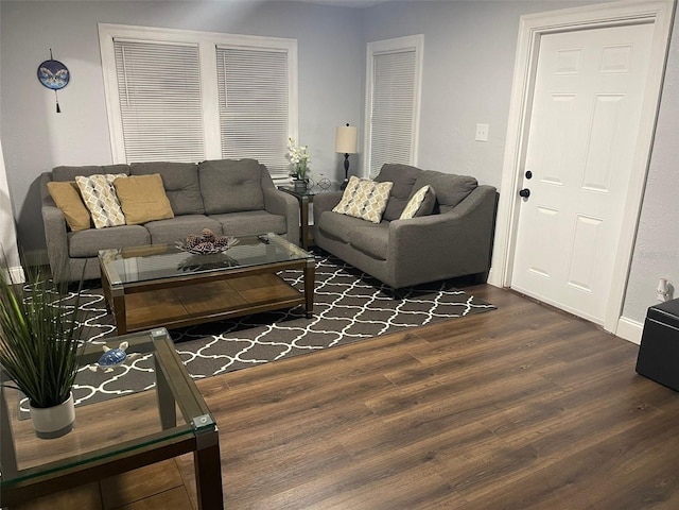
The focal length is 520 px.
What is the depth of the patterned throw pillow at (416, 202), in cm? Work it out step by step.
Edges: (428, 184), (408, 219)
True span ≈ 32.1 cm
Span in the image = √((428 − 408)² + (219 − 184)²) = 40 px
Depth = focal length × true span ÷ span in the image = 520 × 32.1 ÷ 40 = 417.3 cm
